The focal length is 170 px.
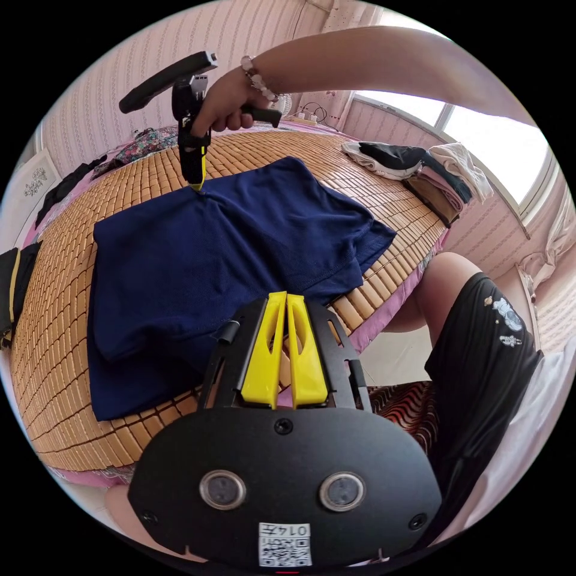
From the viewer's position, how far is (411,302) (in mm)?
340

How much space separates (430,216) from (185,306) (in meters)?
0.670

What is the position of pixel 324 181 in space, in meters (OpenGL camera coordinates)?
(0.079, 0.260, -0.338)

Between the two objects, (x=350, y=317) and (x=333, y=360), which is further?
(x=350, y=317)

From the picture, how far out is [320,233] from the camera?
0.762 ft

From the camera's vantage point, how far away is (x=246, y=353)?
0.075m

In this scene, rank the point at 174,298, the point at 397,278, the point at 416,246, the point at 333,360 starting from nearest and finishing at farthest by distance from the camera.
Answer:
the point at 333,360
the point at 174,298
the point at 397,278
the point at 416,246

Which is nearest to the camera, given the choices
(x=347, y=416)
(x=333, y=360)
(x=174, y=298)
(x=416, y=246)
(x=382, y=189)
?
(x=347, y=416)

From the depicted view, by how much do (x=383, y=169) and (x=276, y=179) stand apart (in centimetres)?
43.4

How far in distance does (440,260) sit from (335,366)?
1.283 ft

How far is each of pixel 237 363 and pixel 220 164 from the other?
47.1 centimetres

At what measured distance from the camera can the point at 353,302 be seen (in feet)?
0.632

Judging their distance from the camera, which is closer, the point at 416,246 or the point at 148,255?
the point at 148,255

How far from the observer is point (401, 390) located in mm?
283

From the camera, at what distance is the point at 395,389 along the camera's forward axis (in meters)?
0.299

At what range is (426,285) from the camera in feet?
0.957

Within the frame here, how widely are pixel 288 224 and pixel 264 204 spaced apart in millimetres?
61

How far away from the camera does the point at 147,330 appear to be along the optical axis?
0.121 meters

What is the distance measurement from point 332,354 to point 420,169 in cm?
82.0

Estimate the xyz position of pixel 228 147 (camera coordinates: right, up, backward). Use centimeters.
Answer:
(-20.1, 47.4, -40.3)

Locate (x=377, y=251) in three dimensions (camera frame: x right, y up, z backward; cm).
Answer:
(13.5, 6.6, -23.9)

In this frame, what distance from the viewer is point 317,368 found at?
71 mm

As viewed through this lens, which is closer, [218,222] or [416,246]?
[218,222]
